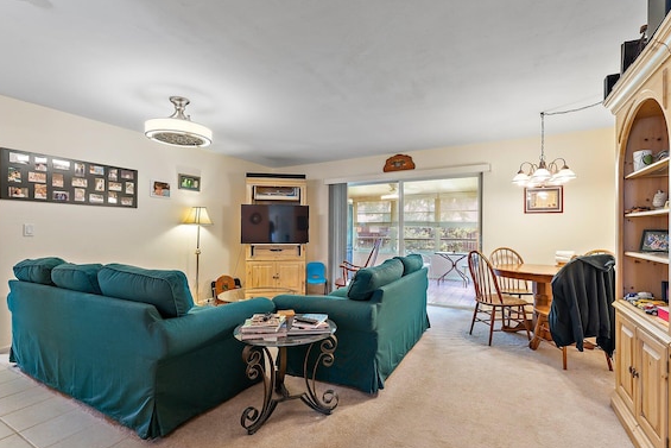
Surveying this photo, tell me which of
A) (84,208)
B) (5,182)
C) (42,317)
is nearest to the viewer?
(42,317)

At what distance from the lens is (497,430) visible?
5.71 ft

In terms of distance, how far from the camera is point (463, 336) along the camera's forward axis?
3.32m

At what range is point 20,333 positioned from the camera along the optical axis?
2.57m

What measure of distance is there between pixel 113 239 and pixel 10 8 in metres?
2.50

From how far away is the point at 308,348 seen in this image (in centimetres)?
220

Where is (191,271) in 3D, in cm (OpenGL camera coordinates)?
(-210, -70, -471)

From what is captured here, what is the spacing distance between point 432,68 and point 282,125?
192cm

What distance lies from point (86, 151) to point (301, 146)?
2507 millimetres

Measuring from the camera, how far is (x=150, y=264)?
4.16 meters

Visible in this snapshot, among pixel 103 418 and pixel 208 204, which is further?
pixel 208 204

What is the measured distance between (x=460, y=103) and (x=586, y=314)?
2.12 m

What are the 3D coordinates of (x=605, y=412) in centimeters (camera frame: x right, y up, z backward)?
(168, -118, -187)

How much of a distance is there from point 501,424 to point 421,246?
135 inches

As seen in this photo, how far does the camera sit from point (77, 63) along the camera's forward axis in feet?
8.02

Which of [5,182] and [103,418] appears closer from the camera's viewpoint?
[103,418]

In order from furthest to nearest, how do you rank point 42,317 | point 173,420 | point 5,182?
point 5,182
point 42,317
point 173,420

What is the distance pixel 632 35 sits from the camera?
1930 millimetres

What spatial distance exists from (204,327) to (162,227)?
293cm

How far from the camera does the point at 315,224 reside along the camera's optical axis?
5729 millimetres

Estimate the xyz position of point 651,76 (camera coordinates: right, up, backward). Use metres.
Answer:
(1.54, 0.72, -1.49)

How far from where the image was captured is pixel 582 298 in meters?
2.38
